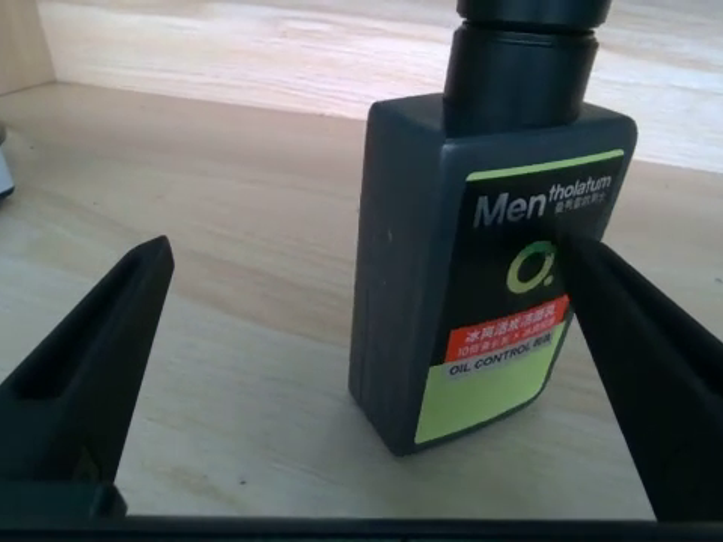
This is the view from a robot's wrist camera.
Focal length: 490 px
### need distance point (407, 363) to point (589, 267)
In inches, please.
The 3D distance between point (407, 363) and point (589, 267) comes to 1.9 inches.

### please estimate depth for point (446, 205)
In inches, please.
Relative to the camera, point (446, 205) sits at a depth of 4.2 inches.

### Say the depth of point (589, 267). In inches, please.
Point (589, 267) sits 4.4 inches from the camera.

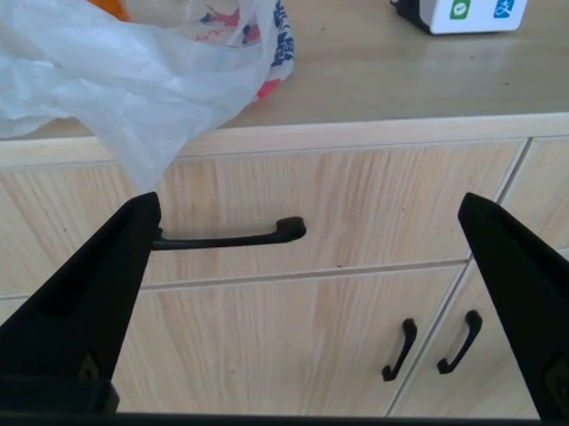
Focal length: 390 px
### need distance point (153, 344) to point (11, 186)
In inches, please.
The 3D distance between point (153, 344) and point (11, 186) comes to 8.2 inches.

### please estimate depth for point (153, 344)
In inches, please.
Relative to the camera, point (153, 344) sits at a depth of 14.9 inches.

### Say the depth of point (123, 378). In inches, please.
Point (123, 378) sits 16.7 inches from the camera.

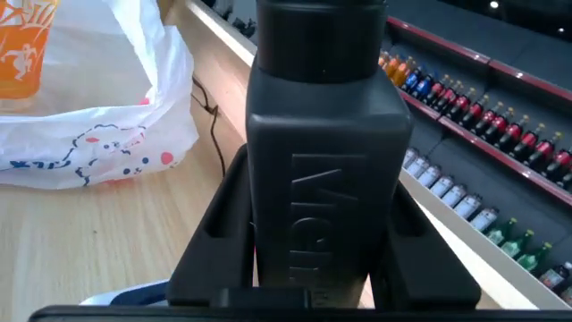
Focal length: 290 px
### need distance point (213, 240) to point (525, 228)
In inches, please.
The 3D distance between point (213, 240) and point (525, 228) comes to 72.6 inches.

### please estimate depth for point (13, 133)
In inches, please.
Relative to the camera, point (13, 133) sits at a depth of 9.3 inches.

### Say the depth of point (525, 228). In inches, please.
Point (525, 228) sits 56.5 inches from the camera.

